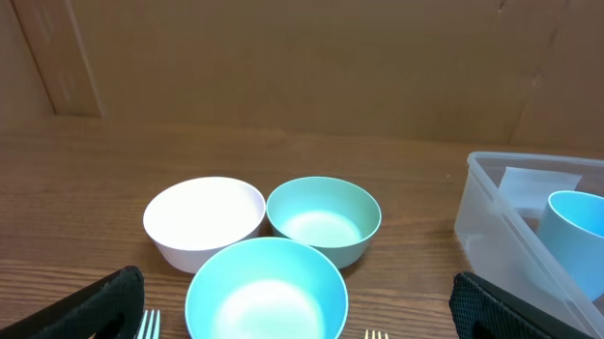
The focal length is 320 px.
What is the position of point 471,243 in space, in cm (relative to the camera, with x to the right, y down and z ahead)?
(18.0, 7.9, 33.2)

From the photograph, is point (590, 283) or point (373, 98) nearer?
point (590, 283)

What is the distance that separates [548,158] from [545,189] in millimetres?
38

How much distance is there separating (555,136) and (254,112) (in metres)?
0.578

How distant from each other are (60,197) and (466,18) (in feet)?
2.142

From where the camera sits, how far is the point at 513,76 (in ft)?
1.793

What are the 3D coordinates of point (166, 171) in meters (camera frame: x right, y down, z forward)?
(-0.203, 0.003, 0.470)

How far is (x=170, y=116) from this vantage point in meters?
0.626

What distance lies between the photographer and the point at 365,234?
13.65 inches

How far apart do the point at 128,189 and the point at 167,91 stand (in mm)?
252

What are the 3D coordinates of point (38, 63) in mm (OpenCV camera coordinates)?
(-502, -202, 591)

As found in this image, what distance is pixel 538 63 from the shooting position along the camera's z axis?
1.750ft

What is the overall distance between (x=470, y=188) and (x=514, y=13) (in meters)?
0.355

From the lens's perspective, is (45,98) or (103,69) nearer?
(103,69)

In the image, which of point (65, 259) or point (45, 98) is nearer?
point (65, 259)

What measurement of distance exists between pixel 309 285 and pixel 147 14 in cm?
52.5

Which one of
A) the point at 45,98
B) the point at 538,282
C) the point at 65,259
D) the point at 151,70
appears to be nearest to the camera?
the point at 538,282

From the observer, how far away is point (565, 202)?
0.298 m

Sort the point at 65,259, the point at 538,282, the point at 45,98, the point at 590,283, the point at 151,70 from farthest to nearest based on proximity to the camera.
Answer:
the point at 45,98
the point at 151,70
the point at 65,259
the point at 590,283
the point at 538,282

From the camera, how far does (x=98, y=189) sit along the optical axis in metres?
0.421

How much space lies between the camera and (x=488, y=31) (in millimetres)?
514

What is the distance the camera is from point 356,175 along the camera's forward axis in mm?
486

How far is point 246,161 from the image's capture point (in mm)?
507
